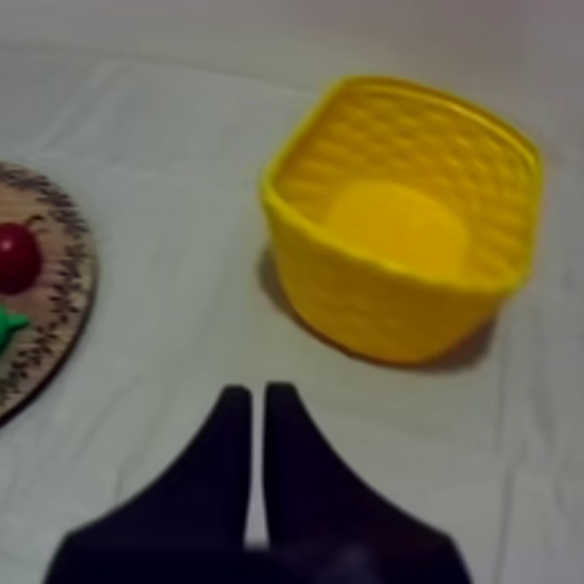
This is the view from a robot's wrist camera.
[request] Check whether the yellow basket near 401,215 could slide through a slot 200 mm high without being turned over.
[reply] Yes.
